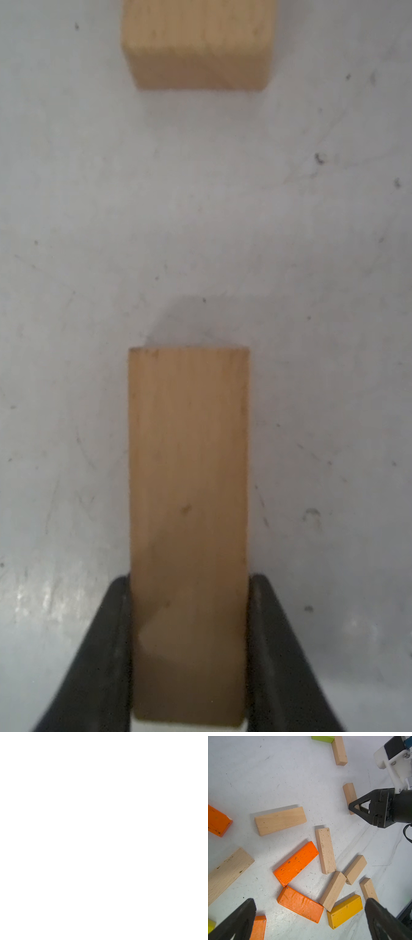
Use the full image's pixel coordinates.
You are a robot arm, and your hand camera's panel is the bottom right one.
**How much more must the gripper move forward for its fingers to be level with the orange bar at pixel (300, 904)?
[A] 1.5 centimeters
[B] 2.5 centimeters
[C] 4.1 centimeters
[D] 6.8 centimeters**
D

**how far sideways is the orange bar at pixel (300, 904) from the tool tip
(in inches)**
Left 0.4 inches.

